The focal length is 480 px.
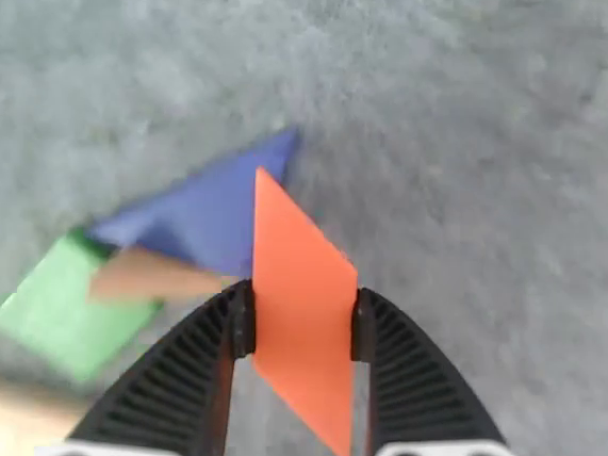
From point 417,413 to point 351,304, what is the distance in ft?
0.126

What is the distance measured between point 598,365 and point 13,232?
0.209 metres

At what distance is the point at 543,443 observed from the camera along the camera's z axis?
0.185 m

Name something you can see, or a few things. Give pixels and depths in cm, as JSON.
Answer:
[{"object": "orange parallelogram", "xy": [301, 322], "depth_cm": 12.2}, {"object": "violet-blue triangle", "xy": [206, 220], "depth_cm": 15.0}, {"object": "green square", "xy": [67, 305], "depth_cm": 15.1}]

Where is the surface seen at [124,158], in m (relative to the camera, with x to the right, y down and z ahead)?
(-0.055, -0.021, 0.148)

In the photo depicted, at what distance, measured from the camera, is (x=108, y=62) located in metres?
0.141

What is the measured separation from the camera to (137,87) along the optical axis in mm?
143

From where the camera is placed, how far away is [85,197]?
0.150 meters

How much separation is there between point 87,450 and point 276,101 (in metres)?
0.105

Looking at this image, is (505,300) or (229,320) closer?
(229,320)

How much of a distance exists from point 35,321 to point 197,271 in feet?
0.170

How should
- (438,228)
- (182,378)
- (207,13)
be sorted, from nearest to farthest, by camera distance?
(182,378) → (207,13) → (438,228)

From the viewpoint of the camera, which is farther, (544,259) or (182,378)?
(544,259)

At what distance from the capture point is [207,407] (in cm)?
8.6

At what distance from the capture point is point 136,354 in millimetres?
166

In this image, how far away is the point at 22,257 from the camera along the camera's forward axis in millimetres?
154

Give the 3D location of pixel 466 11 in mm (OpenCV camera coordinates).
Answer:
(49, -65, 144)

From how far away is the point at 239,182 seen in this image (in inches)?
5.85
